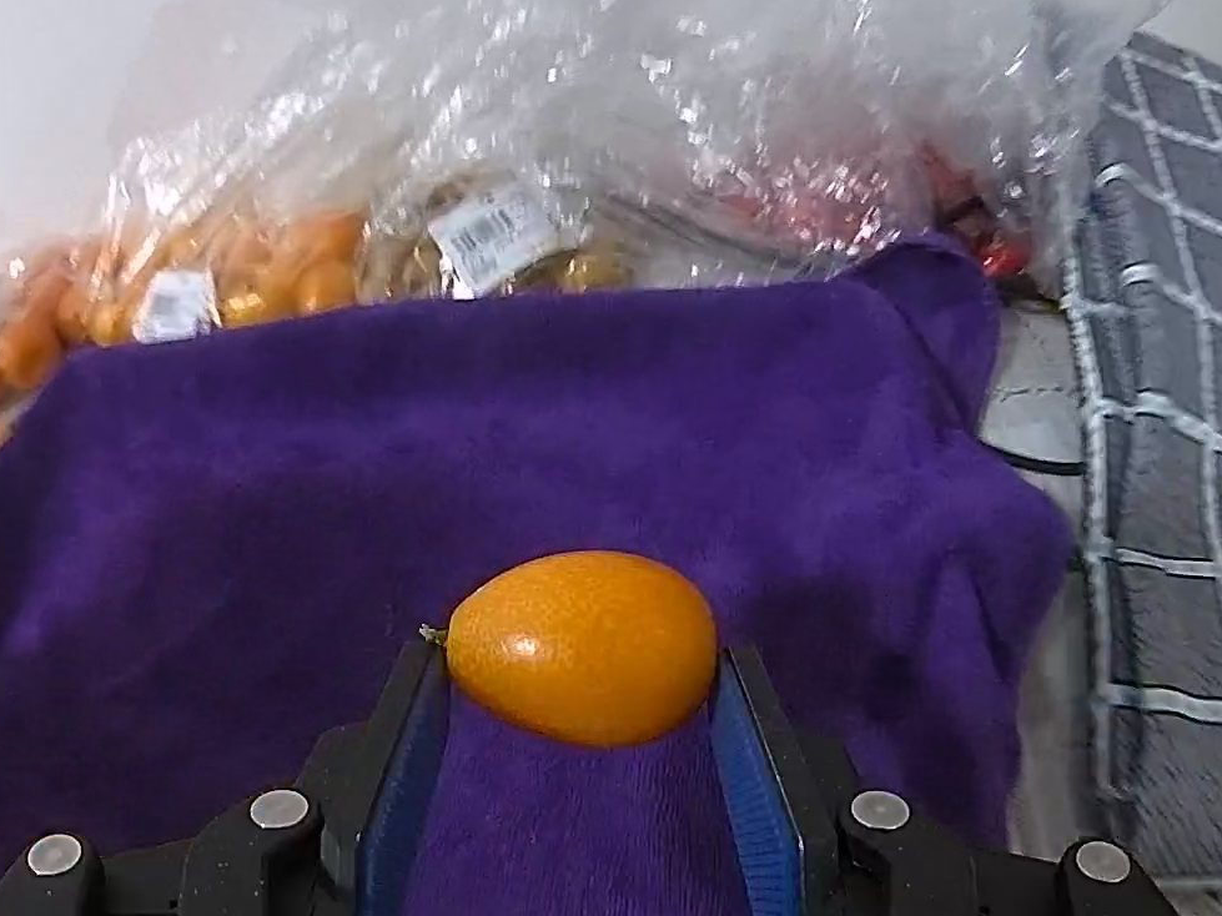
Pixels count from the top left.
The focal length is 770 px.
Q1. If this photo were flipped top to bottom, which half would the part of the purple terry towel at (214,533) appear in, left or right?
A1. left

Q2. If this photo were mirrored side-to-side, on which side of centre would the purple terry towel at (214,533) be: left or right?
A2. right

